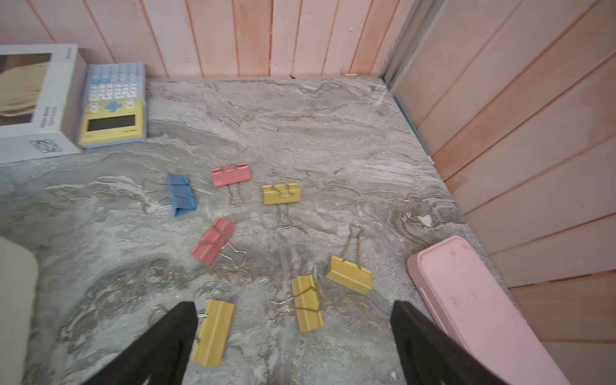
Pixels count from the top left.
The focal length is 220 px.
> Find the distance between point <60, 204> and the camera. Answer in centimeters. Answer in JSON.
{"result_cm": 26}
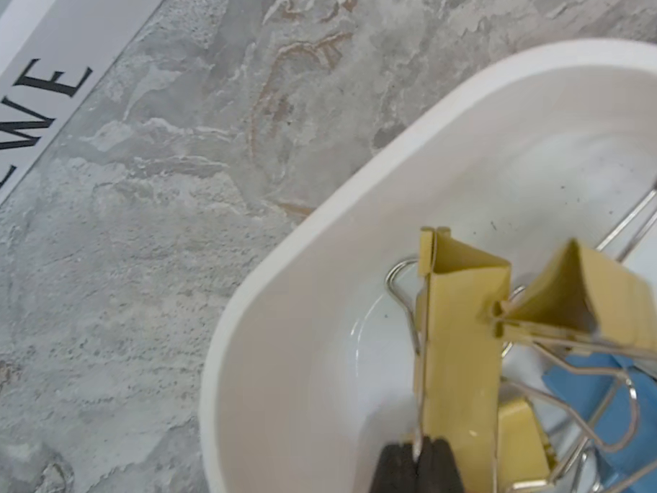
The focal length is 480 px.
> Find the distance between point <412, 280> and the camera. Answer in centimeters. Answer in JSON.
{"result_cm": 18}
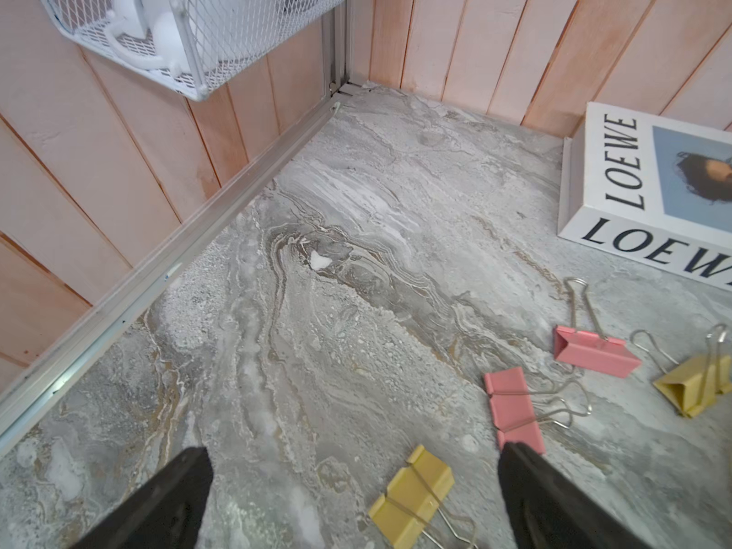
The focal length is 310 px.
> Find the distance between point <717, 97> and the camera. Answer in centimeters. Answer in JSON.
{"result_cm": 35}
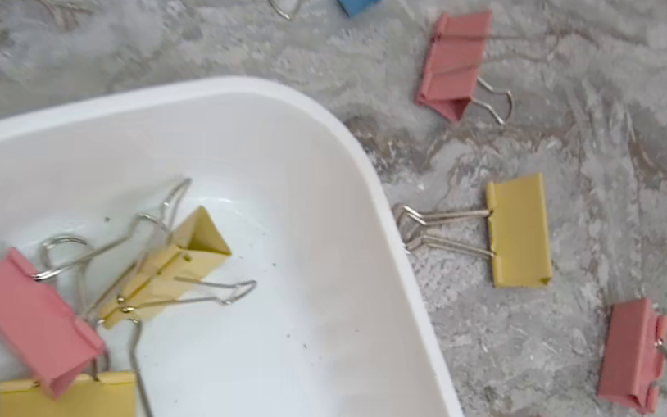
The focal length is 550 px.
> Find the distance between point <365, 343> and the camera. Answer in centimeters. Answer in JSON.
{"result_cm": 21}
